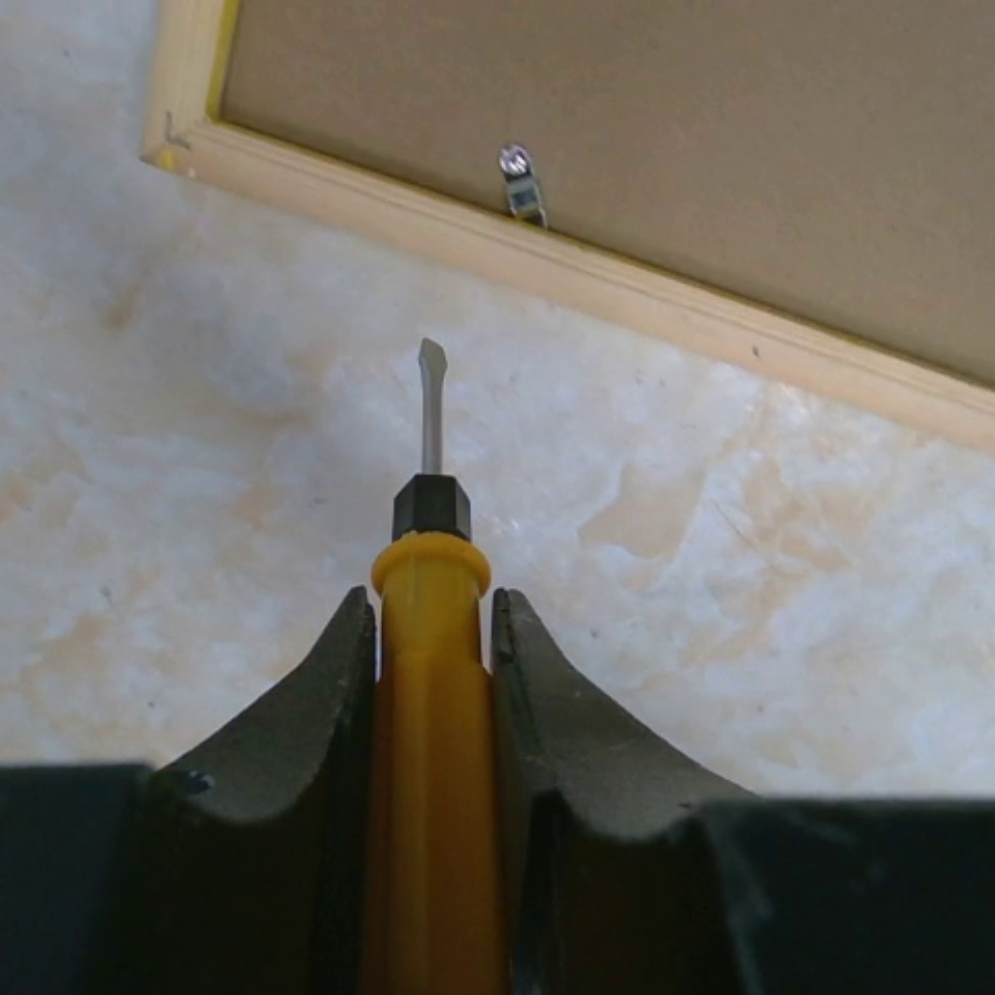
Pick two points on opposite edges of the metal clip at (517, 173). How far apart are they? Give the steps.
Actual size ≈ 2.0 cm
Endpoints: (509, 143), (531, 223)
Size in the image = sqrt((531 - 509)^2 + (223 - 143)^2) = 83 px
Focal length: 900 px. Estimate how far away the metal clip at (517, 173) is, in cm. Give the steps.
Distance = focal length * actual size / size in the image = 900 * 2.0 / 83 = 21.7 cm
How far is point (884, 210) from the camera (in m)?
0.22
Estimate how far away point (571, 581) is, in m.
0.29
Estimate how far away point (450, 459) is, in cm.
27.4
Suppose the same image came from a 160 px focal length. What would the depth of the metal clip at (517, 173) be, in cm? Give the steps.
Distance = focal length * actual size / size in the image = 160 * 2.0 / 83 = 3.9 cm
